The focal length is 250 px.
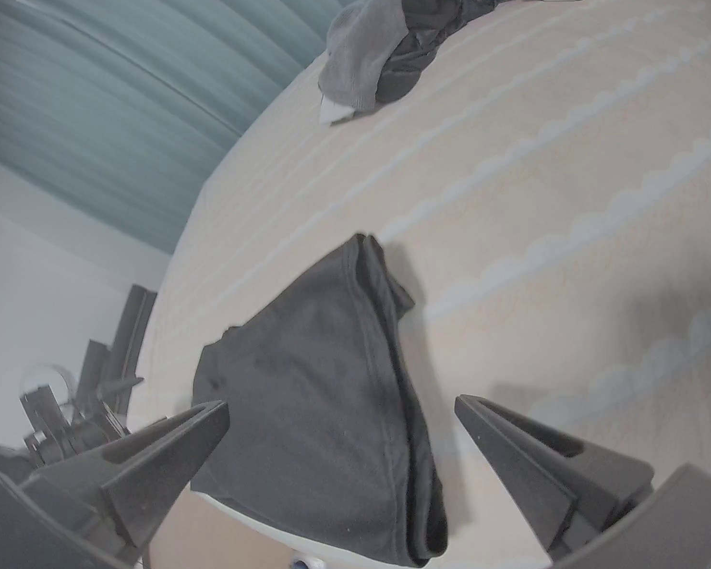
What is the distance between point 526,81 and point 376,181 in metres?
0.173

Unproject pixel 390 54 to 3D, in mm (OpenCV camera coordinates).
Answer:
(52, -301, 255)

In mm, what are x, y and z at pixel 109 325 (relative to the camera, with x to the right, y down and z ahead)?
(-2293, 404, 1673)

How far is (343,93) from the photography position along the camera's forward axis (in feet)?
0.891

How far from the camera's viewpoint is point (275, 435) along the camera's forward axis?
0.170 metres

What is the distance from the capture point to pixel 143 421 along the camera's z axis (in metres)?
0.492

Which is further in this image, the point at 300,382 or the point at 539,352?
the point at 300,382

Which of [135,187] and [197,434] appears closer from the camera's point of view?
[197,434]

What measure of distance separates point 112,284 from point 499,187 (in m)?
2.871

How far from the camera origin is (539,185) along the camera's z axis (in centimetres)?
13.1

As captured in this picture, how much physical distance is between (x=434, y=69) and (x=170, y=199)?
2.242 meters

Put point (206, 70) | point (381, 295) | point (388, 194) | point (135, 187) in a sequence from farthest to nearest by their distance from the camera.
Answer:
1. point (135, 187)
2. point (206, 70)
3. point (388, 194)
4. point (381, 295)

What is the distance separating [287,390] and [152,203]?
238.5 cm

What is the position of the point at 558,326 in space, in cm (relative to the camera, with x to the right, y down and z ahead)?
(10.0, 2.1, 10.3)

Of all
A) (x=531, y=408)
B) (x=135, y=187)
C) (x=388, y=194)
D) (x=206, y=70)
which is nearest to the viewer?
(x=531, y=408)

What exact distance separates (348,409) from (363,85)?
1.117 ft

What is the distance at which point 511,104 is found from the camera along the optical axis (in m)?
0.161

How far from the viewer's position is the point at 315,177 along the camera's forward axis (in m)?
0.320

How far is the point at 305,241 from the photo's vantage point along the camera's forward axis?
27.2cm

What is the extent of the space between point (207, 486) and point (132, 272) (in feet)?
8.454

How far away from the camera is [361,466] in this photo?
126 millimetres

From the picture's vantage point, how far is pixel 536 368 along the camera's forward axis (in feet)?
0.338
